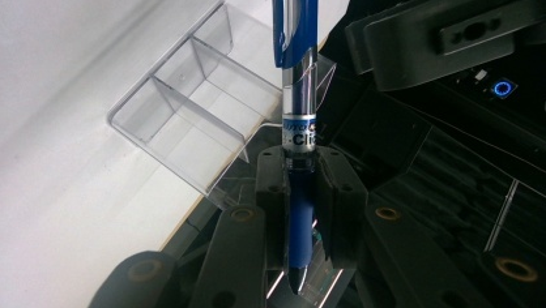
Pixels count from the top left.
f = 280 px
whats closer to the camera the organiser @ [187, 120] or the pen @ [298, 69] the pen
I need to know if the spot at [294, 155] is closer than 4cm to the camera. nope
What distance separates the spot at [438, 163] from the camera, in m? ~1.778m
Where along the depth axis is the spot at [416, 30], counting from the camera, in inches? ~3.5in
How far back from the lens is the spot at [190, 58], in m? ~0.198m
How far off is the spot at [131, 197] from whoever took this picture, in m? ~0.268m
